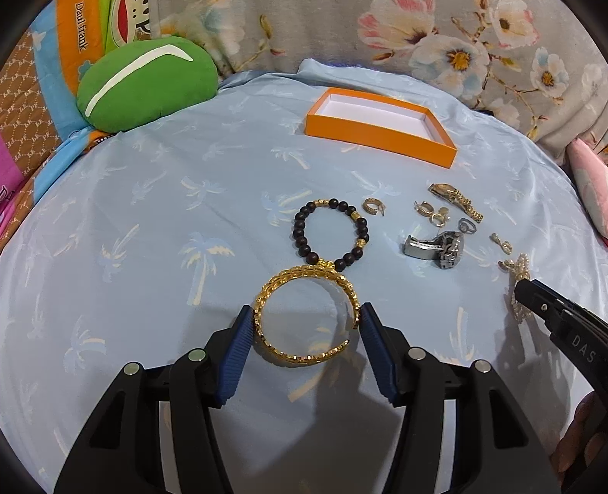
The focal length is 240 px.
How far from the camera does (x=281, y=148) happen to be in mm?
261

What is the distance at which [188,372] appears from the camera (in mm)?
64

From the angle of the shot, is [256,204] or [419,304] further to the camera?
[256,204]

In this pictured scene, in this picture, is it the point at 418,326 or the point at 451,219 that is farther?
the point at 451,219

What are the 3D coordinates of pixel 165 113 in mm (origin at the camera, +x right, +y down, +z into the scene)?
(-292, -281, 375)

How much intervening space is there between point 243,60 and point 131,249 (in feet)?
1.868

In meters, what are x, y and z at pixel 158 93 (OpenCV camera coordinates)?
(-0.305, -0.322, 0.346)

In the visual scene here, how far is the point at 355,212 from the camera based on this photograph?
18.3 cm

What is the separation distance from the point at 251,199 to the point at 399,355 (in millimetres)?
165

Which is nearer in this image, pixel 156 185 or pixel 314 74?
pixel 156 185

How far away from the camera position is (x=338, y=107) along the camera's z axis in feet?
1.260

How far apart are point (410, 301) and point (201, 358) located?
12.4cm

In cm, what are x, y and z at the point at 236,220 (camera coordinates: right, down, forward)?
(-5.3, -2.1, 17.8)

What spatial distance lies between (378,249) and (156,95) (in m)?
0.514

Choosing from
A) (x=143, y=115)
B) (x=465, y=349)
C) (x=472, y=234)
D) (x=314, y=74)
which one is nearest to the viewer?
(x=465, y=349)

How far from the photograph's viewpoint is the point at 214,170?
0.225 m

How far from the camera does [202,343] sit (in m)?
0.115

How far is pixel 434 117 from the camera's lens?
0.338 meters

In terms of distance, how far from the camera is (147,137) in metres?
0.302

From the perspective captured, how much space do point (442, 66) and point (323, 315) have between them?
63.8 centimetres

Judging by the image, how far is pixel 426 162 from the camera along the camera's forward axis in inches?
10.68

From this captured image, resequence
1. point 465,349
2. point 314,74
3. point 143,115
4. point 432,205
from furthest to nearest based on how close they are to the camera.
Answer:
point 314,74, point 143,115, point 432,205, point 465,349

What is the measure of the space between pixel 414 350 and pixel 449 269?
0.359 ft
